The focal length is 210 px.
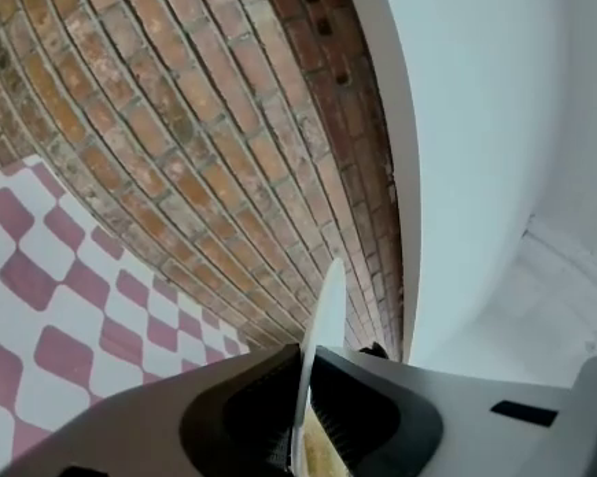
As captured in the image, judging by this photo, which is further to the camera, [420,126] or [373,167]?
[373,167]

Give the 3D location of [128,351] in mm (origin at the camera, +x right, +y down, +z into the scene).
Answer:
(-295, 194, 272)

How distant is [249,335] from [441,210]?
79.2 centimetres

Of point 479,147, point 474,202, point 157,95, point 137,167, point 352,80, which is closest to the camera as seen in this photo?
point 157,95

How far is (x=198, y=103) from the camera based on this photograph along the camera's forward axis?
33.7 centimetres

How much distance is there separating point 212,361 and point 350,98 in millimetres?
739

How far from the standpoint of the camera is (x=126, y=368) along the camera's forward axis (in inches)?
9.79

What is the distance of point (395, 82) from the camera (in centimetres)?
34.3

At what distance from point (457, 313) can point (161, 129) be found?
212.7cm

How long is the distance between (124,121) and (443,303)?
1.56 metres

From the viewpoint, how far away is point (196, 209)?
442 mm

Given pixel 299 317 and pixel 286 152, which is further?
pixel 299 317

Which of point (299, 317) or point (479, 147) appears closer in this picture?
point (479, 147)

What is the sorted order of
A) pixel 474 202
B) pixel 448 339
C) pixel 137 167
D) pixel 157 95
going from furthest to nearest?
pixel 448 339 > pixel 474 202 > pixel 137 167 > pixel 157 95

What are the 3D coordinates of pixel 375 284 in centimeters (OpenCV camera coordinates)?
(34.3, 20.5, 88.2)

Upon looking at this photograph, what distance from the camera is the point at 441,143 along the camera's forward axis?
0.42 metres

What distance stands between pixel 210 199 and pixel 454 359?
10.649ft

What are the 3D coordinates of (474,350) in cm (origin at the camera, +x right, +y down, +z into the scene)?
(230.6, 146.0, 203.1)

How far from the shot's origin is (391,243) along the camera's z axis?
0.77 metres

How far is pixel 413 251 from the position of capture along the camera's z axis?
0.67m

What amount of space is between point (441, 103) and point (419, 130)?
0.300ft

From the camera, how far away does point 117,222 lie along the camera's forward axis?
14.92 inches

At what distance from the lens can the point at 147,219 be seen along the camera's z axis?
0.41 m
